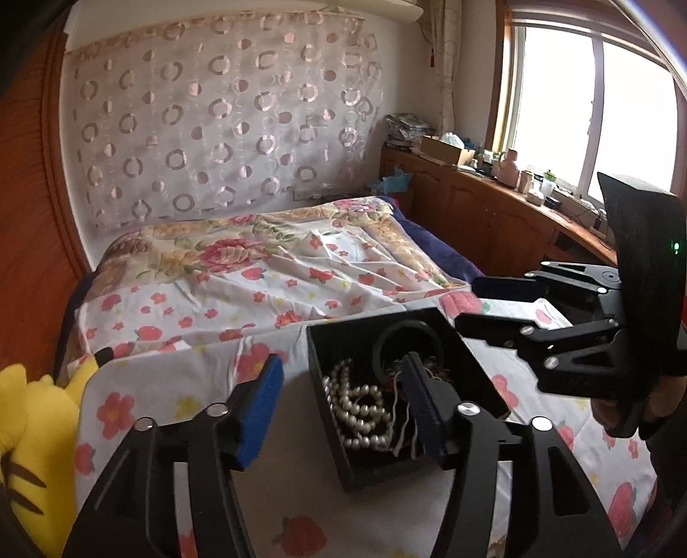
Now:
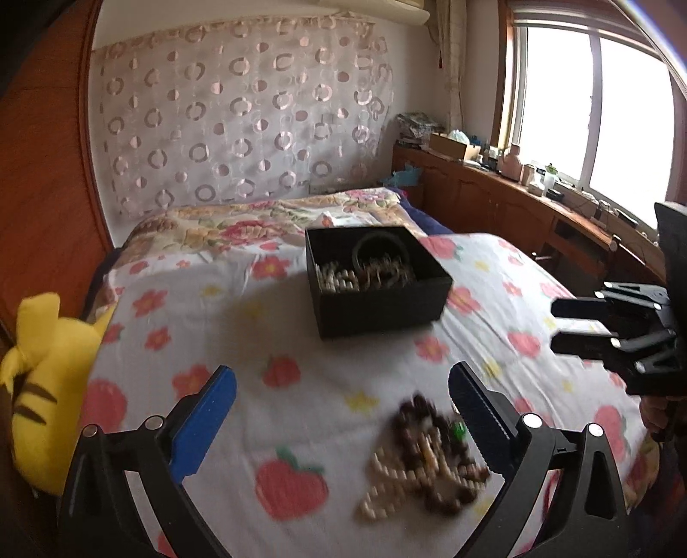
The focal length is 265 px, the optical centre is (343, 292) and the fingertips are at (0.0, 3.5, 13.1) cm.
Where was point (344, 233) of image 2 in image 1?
[360, 324]
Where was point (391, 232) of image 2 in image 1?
[422, 320]
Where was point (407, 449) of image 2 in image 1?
out of view
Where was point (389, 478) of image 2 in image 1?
out of view
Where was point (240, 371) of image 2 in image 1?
[252, 536]
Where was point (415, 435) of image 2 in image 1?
out of view
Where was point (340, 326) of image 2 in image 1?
[367, 476]
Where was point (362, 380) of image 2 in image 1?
[399, 536]
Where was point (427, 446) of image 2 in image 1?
out of view
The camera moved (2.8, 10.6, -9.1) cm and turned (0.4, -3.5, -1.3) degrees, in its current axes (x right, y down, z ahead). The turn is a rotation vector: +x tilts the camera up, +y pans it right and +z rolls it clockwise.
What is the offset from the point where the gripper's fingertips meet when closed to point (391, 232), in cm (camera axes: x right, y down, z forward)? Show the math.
Match in image 1: (422, 320)
Lens distortion: small
With the camera's turn undone = (422, 320) rotated by (-0.4, 3.5, 1.3) degrees = (439, 324)
Shift in y = 324 - 232 = 92 px
Pixels from centre = 324 - 292 = 32 px
Depth = (focal length · move down - pixels from centre · move ahead) / shift = (265 · 10.6 - 32 · (-9.1)) / 92 = (2809 - (-291.2)) / 92 = 3100.2 / 92 = 33.7 cm
Right of the camera ≈ 6.4 cm
Down from the camera ≈ -7.8 cm
Offset = (right, down, depth) - fingertips = (6.4, -7.8, 33.7) - (0.0, 3.5, 13.1) = (6.4, -11.3, 20.6) cm
Would closing now pinch that exact spot? no
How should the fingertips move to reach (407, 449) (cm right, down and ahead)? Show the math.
Match in image 1: out of view, so can't triangulate
Depth by eye ≈ 15.8 cm
Right of the camera ≈ 4.5 cm
Down from the camera ≈ 11.1 cm
Offset = (right, down, depth) - fingertips = (4.5, 11.1, 15.8) - (0.0, 3.5, 13.1) = (4.5, 7.6, 2.7) cm
Would closing now pinch that exact spot? no
